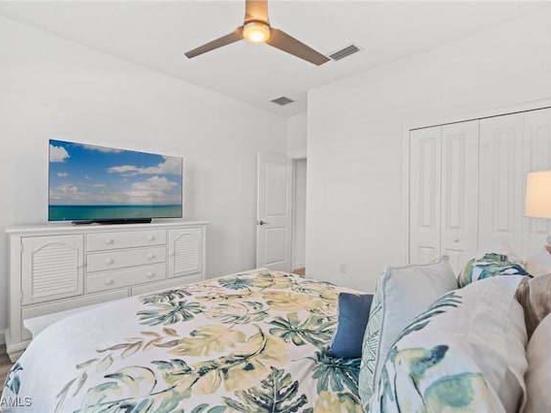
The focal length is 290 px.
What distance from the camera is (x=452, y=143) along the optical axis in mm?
2943

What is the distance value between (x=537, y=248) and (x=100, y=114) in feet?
14.7

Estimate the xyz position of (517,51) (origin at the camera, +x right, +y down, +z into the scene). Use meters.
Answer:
(2.16, -1.38, 2.57)

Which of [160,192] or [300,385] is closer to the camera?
[300,385]

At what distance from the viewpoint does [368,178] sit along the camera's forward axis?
3.55 metres

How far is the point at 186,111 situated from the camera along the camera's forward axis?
13.0ft

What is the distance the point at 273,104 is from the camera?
4.68 metres

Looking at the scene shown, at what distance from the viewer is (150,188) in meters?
3.34

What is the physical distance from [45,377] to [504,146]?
355 centimetres

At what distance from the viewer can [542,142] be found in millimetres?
2451

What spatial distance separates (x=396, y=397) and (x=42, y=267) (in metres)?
2.94

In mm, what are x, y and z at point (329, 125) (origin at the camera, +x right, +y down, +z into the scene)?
(742, -1114, 3954)

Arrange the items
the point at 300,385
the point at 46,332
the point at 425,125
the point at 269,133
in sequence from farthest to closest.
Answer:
1. the point at 269,133
2. the point at 425,125
3. the point at 46,332
4. the point at 300,385

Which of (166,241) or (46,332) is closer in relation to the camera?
(46,332)

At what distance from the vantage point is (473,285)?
0.71 meters

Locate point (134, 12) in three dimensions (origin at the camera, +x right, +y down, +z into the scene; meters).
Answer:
(-1.22, -1.68, 2.48)

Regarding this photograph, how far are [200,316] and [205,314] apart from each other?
0.03 meters

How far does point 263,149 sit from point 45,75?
3.01 meters

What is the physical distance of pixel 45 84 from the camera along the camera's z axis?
9.22ft

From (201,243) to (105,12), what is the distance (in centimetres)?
249

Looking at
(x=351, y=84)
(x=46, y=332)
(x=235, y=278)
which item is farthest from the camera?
(x=351, y=84)

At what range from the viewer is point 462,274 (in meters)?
1.08

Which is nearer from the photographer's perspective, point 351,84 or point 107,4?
point 107,4
